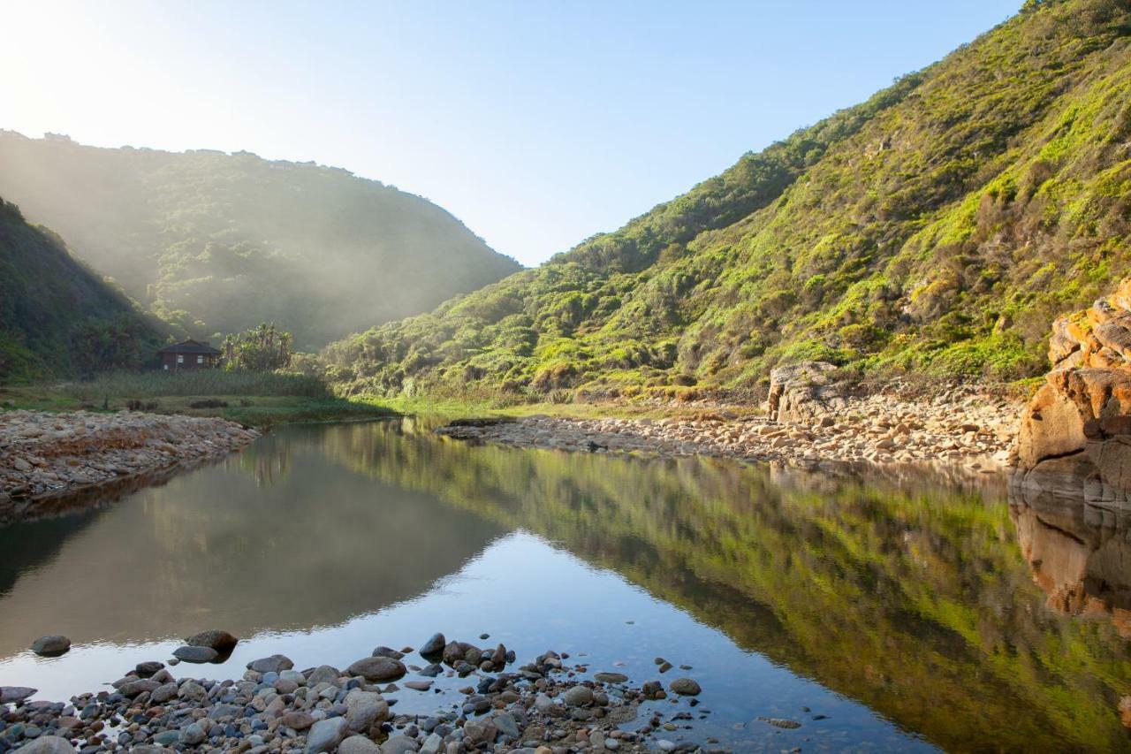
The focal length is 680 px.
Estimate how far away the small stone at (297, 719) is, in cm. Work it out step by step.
Endpoints: (281, 717), (314, 722)
Real size ~ 32.7 cm
Size in the image = sqrt((314 - 281)**2 + (722 - 717)**2) = 33 px
Distance from the camera = focal length * real size / size in the image = 680 * 32.7 / 33 = 673.8 cm
